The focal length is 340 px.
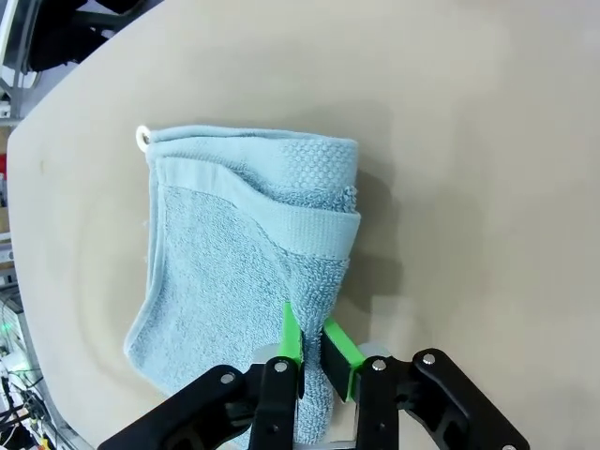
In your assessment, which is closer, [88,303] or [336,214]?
[336,214]

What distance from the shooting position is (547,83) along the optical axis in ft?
0.384

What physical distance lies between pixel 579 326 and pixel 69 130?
0.473 m

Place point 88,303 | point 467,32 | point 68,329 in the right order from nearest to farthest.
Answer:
point 467,32, point 88,303, point 68,329

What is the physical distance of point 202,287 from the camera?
0.200m

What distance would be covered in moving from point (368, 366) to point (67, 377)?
0.566 meters

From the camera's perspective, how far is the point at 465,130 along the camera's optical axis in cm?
14.1

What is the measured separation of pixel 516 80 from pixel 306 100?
0.110 m

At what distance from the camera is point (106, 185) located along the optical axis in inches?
11.05

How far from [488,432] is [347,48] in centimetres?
17.7

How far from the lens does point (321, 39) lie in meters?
0.167

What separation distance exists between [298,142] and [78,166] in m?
0.292

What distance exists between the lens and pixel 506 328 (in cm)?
14.3

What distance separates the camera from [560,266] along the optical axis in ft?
0.416

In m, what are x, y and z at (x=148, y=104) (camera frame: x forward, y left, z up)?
(0.239, 0.121, 0.101)

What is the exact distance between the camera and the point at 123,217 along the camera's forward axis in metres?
0.272

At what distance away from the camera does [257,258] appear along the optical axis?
0.175 meters

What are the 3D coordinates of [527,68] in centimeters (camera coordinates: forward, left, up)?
(12.1, -10.6, 7.6)

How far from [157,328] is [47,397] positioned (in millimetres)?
1542

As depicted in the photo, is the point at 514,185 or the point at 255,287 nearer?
the point at 514,185

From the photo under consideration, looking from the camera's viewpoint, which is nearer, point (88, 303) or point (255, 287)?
point (255, 287)

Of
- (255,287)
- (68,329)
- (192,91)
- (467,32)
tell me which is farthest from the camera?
(68,329)

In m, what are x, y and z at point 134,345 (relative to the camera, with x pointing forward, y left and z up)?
(0.247, 0.137, -0.094)
